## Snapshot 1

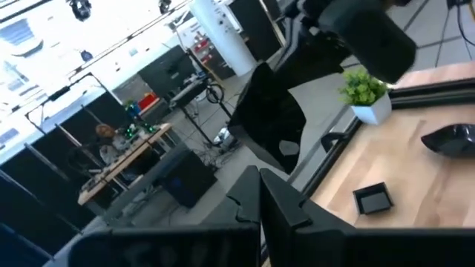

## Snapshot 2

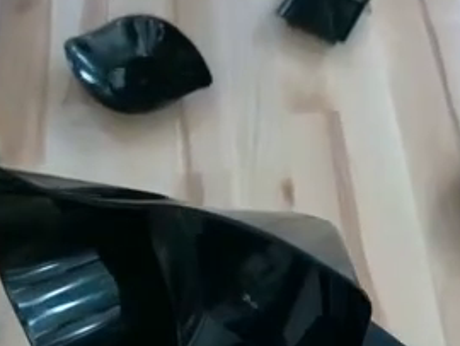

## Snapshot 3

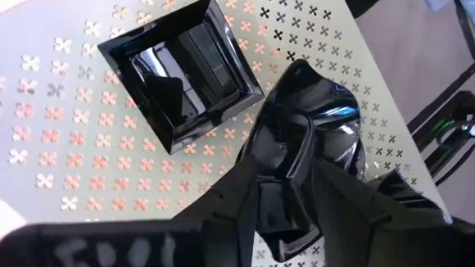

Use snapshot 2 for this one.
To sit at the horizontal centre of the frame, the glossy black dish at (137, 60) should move right.
